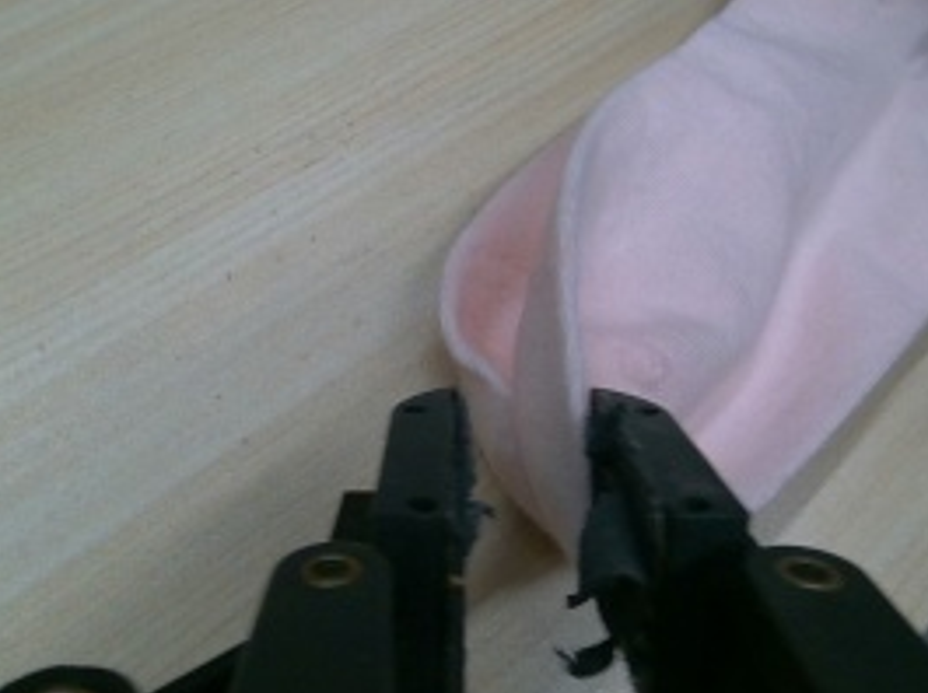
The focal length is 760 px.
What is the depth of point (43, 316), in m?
0.131
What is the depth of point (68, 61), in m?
0.149
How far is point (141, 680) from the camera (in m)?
0.116
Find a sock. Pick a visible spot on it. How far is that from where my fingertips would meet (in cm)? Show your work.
Where the fingertips would meet: at (523, 467), depth ≈ 11.4 cm
Sock: at (719, 253), depth ≈ 13.5 cm
Ahead = object depth - fingertip depth = 13.5 - 11.4 = 2.1 cm
Right of the fingertips ≈ 3.7 cm
Down from the fingertips ≈ -3.7 cm
Distance = √(ahead² + right² + down²) = √(2.1² + 3.7² + (-3.7)²) = 5.6 cm
